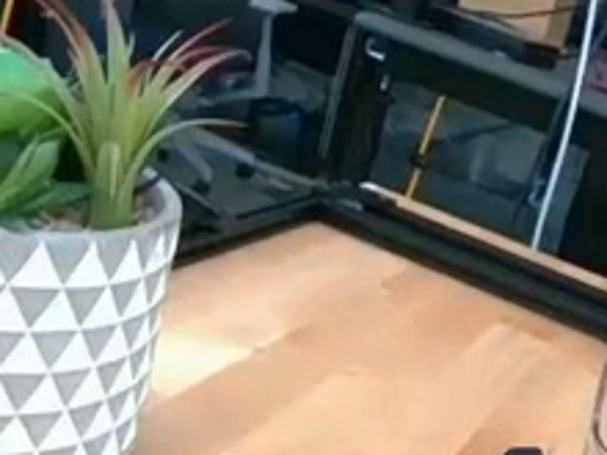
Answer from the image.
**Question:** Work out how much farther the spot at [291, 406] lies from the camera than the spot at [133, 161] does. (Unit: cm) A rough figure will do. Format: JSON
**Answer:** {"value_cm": 13}

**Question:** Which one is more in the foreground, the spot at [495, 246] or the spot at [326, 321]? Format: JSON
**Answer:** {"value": "spot at [326, 321]"}

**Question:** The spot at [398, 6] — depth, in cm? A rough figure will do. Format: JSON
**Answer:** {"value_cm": 123}

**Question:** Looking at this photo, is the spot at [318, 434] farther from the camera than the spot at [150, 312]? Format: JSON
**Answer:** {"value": true}

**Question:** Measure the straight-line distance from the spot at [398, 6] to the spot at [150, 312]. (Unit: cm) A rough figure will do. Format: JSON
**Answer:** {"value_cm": 93}

